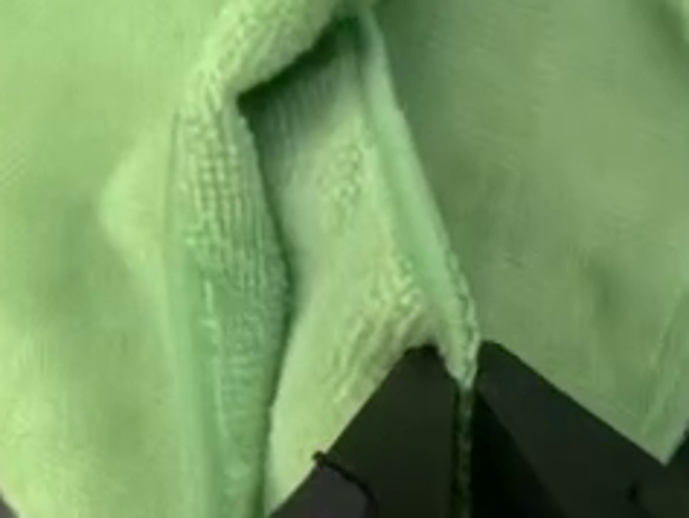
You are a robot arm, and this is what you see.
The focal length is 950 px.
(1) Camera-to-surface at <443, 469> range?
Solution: 2.9 inches
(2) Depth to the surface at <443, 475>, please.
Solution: 2.9 inches
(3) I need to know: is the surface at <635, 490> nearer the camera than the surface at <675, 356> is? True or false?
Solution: true
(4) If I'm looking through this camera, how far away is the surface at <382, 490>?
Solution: 2.8 inches
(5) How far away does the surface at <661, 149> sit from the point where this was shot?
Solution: 5.9 inches
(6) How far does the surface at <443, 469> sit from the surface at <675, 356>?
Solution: 3.4 inches
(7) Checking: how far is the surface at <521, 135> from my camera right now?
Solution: 5.9 inches
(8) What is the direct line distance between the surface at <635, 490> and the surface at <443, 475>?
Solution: 0.6 inches
